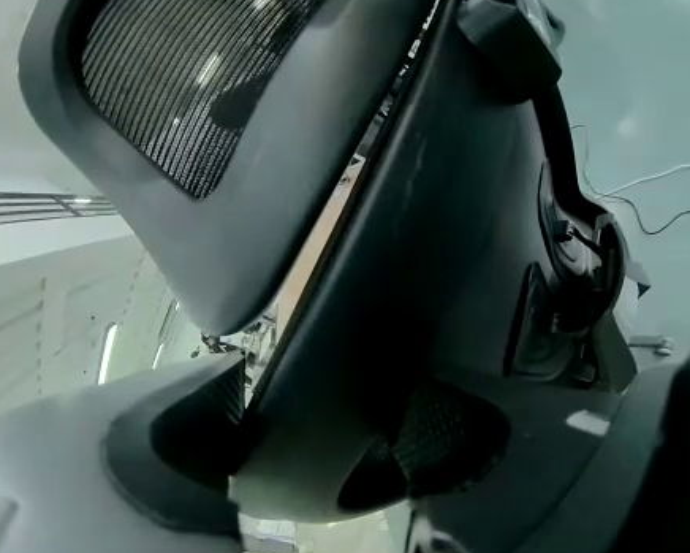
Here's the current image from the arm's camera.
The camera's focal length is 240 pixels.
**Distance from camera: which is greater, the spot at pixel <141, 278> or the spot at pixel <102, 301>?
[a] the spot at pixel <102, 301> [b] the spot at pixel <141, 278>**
[b] the spot at pixel <141, 278>

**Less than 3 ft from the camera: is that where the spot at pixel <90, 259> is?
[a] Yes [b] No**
[b] No

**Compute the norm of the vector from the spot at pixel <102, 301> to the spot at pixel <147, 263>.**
3 ft

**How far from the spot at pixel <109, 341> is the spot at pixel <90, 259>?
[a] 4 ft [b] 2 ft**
[a] 4 ft

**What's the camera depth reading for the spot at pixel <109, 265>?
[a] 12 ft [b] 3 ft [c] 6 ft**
[c] 6 ft

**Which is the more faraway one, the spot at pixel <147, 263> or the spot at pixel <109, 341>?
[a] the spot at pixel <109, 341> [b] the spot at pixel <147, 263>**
[b] the spot at pixel <147, 263>

